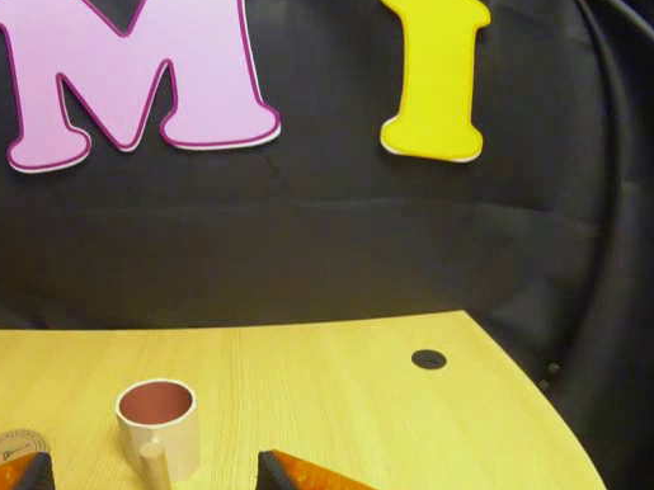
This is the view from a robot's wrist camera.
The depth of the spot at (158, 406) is 35 centimetres.
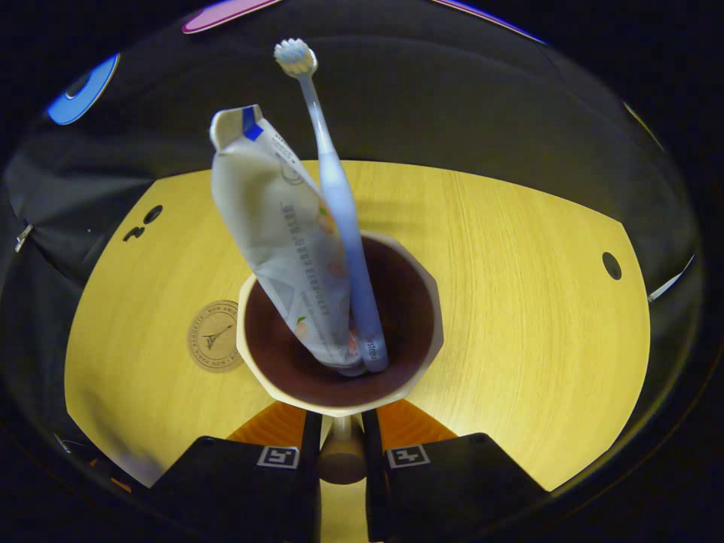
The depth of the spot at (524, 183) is 31 centimetres.
